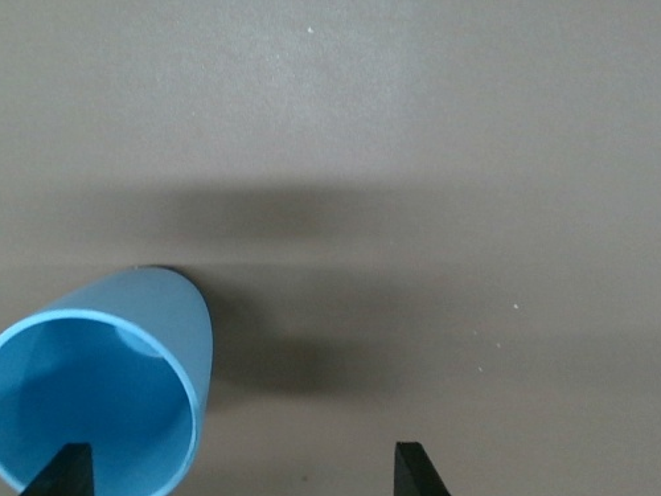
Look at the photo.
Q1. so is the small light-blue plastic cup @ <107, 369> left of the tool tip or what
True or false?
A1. true

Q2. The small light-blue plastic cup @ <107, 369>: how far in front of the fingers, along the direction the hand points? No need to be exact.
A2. 4 inches

